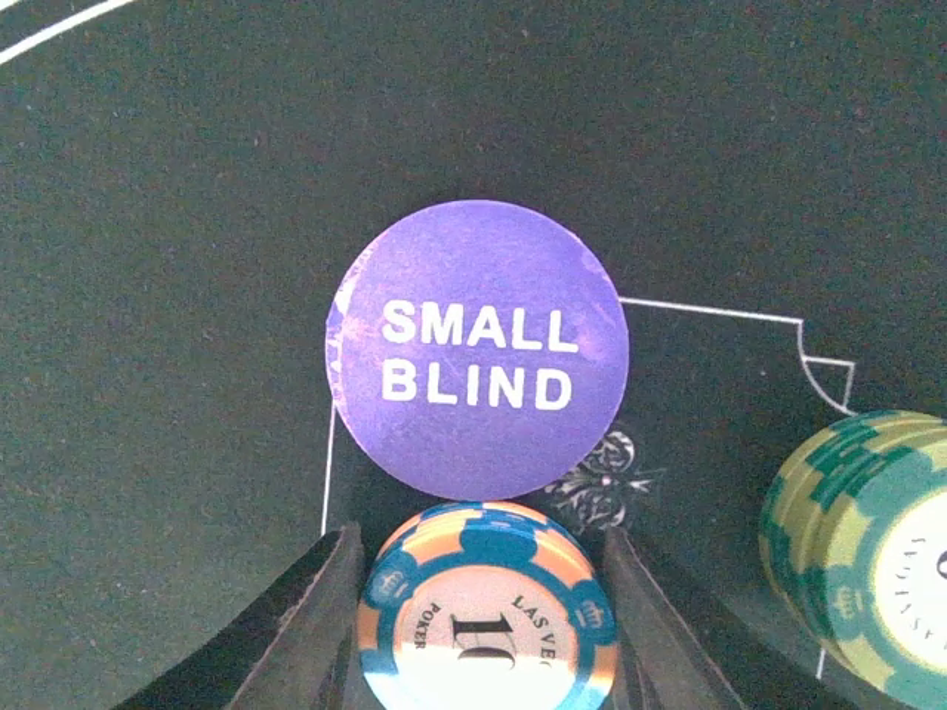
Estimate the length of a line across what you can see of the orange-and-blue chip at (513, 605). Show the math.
Actual span ≈ 2.9 cm
Edge pixels: (358, 605), (610, 605)
Span in pixels = 610 − 358 = 252 px
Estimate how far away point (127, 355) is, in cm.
9.5
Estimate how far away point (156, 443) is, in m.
0.10
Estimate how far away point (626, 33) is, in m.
0.09
